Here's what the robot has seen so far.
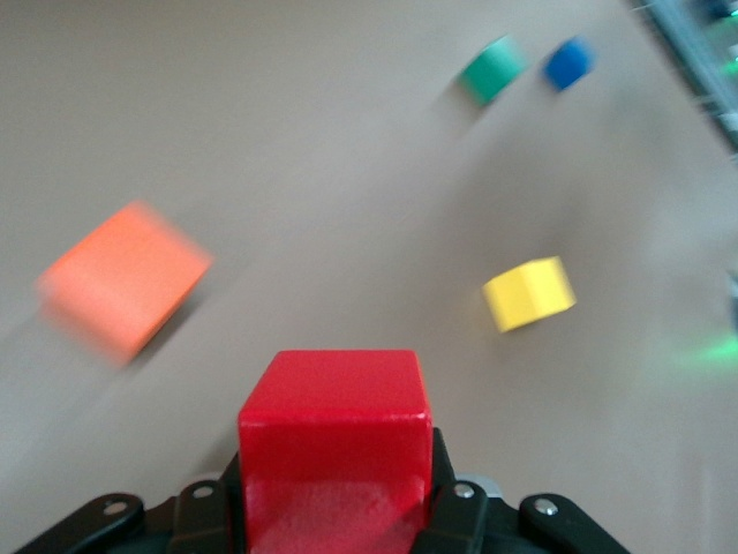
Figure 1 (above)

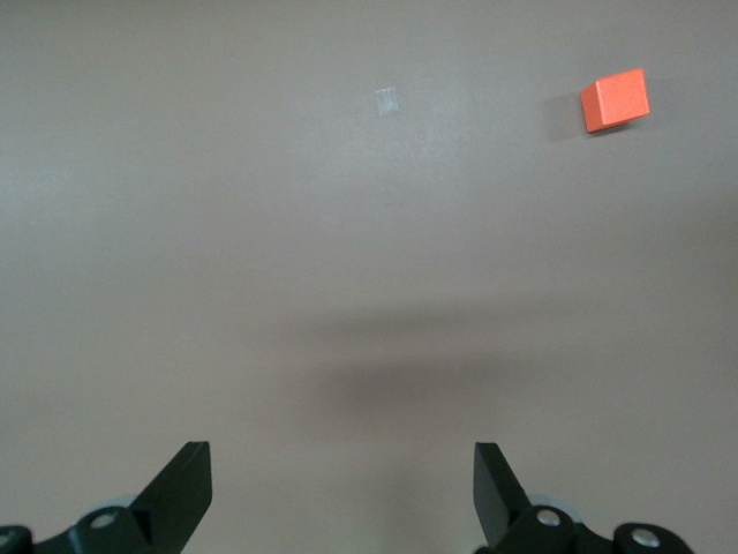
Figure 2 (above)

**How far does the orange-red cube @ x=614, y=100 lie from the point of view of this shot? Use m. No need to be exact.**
0.48

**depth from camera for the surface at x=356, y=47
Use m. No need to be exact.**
0.54

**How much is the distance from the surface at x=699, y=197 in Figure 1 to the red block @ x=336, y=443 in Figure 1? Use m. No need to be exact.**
1.14

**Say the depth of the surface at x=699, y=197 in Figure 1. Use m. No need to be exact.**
0.96

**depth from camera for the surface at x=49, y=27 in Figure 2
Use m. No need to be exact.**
0.57

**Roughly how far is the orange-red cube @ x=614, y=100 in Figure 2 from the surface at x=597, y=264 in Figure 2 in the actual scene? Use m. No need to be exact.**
0.19

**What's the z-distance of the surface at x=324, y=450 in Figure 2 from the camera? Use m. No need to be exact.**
0.63

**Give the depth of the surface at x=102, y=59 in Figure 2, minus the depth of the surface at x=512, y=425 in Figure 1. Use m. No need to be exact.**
0.19

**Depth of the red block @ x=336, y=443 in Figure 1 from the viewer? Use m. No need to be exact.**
0.11

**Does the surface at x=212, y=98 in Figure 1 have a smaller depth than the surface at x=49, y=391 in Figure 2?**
Yes

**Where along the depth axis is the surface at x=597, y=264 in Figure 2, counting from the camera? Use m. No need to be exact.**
0.55

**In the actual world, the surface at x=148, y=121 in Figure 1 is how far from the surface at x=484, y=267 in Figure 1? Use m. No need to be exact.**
0.31

